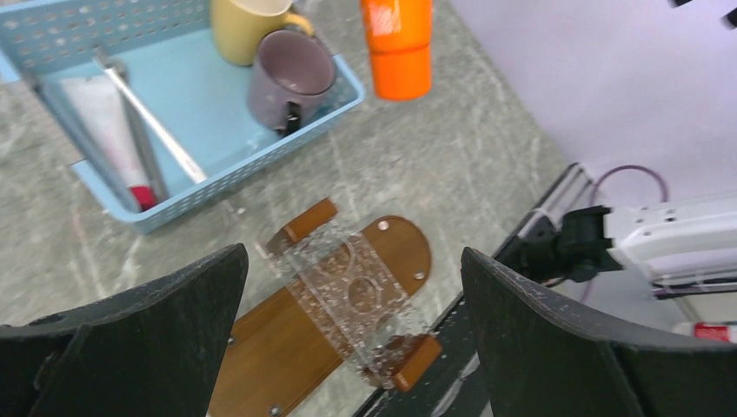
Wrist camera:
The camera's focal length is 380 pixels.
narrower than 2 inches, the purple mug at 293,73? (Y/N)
N.
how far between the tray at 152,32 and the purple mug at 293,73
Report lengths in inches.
6.4
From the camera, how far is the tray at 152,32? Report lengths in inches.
16.5
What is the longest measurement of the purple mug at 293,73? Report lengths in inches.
4.5
